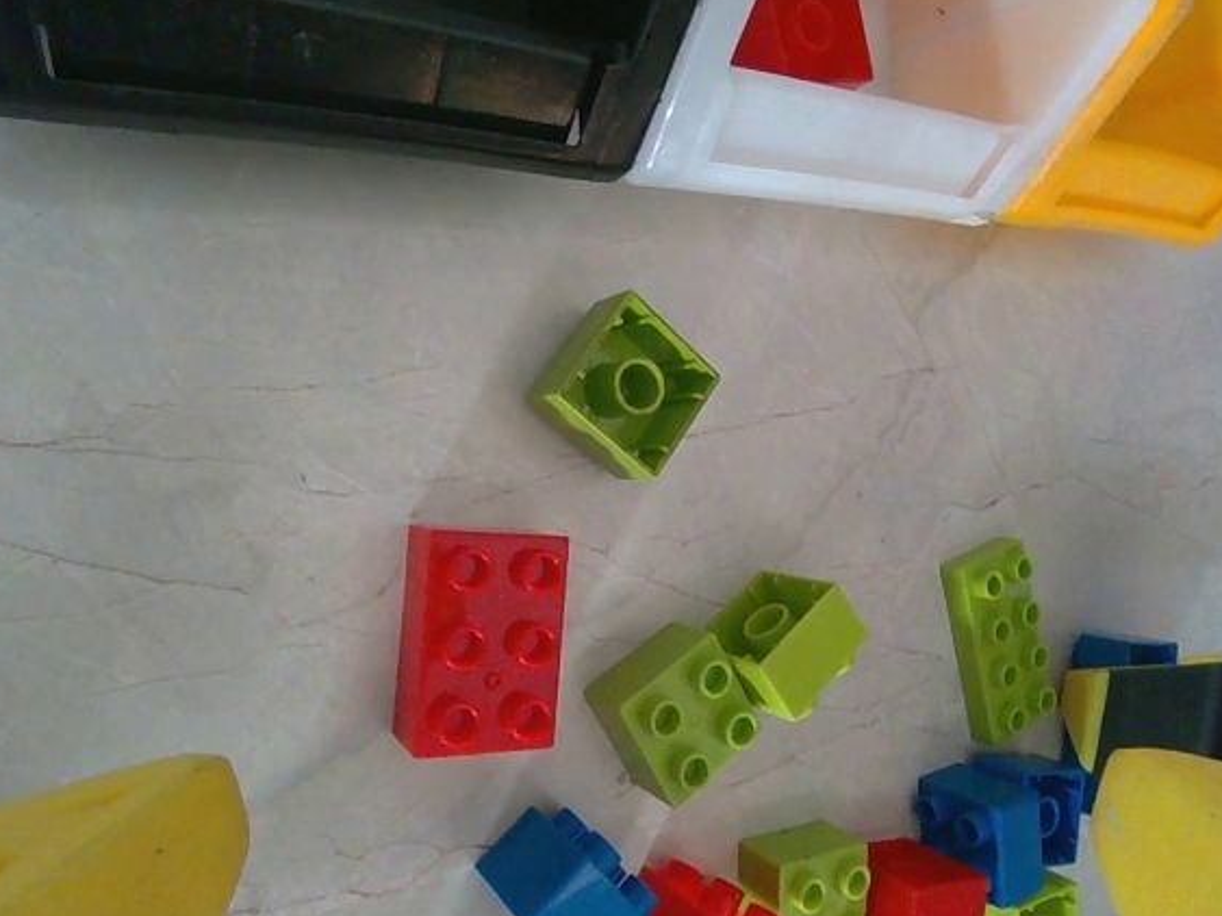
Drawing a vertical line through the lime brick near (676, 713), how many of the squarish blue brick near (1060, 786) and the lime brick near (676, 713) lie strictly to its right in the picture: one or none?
One.

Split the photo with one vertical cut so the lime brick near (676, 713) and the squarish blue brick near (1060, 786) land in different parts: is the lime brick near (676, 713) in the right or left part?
Left.

